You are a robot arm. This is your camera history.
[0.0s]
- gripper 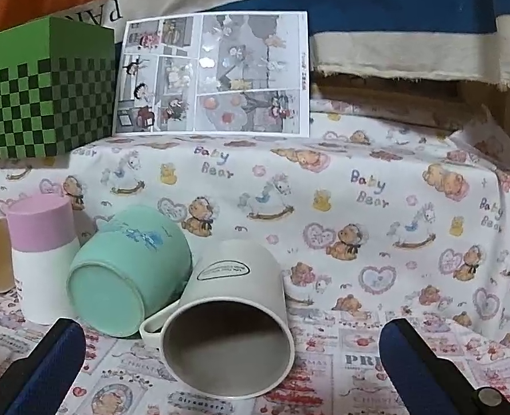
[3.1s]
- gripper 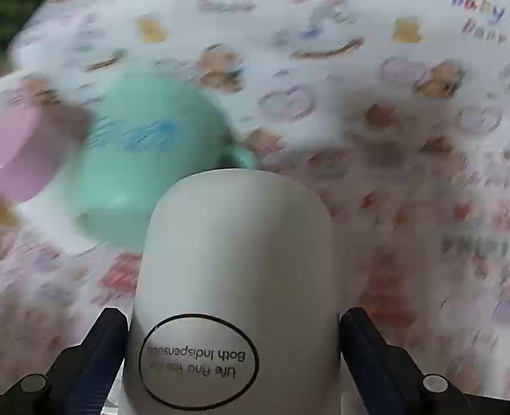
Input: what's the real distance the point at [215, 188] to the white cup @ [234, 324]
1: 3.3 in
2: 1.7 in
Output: 2
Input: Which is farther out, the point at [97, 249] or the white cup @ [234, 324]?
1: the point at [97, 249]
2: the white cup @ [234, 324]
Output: 1
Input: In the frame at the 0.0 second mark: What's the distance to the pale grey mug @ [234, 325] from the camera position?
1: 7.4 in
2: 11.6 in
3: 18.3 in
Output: 2
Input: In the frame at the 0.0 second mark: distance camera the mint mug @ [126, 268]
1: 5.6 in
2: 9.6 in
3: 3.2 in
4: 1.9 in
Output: 2
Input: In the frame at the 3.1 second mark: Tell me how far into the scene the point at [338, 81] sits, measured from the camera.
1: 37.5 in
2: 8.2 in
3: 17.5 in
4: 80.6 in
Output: 2
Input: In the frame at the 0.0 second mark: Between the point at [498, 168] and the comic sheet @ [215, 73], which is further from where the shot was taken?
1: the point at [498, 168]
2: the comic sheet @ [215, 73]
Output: 2
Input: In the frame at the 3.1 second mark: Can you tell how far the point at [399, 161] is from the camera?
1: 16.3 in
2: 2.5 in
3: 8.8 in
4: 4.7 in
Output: 3
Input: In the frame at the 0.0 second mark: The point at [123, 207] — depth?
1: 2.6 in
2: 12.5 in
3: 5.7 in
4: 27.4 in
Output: 2
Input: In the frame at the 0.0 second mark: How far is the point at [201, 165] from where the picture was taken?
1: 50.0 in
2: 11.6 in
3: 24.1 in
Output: 2
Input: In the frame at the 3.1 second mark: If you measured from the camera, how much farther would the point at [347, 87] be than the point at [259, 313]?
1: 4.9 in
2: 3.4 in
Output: 1
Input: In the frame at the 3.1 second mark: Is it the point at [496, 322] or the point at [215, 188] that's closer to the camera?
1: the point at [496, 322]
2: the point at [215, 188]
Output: 2
